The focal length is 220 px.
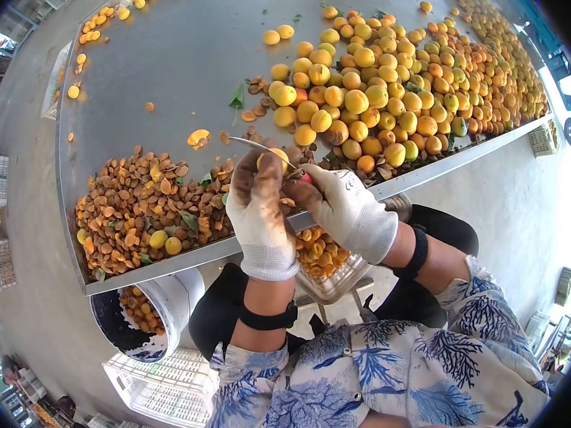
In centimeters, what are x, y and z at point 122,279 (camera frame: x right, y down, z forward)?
(-32.0, 13.3, 33.1)

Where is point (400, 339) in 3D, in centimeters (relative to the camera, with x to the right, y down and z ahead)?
(16.6, 17.7, 24.2)

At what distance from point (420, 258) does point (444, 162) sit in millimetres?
226

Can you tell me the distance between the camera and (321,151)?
0.378 metres

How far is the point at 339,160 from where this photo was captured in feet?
1.226

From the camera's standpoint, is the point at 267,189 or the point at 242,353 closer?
the point at 267,189

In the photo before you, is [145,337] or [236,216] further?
[145,337]

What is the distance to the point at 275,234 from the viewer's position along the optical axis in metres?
0.210

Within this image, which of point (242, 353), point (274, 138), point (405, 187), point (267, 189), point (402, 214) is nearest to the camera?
point (267, 189)

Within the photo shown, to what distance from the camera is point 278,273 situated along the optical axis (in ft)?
0.711

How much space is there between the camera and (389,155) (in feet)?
1.098

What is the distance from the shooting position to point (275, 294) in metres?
0.227

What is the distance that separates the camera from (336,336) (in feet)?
0.989

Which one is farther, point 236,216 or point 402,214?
point 402,214

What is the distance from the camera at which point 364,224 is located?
22.0 centimetres

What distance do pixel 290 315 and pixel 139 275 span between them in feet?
0.941

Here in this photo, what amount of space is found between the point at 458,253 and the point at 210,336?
377 millimetres

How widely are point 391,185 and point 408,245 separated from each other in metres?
0.136

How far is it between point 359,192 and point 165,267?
1.071 feet

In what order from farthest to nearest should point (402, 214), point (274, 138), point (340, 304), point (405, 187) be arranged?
1. point (340, 304)
2. point (402, 214)
3. point (274, 138)
4. point (405, 187)

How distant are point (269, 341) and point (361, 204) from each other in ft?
0.661

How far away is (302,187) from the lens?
23.0cm

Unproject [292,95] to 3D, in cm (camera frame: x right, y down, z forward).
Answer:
(1.4, -19.7, 32.8)
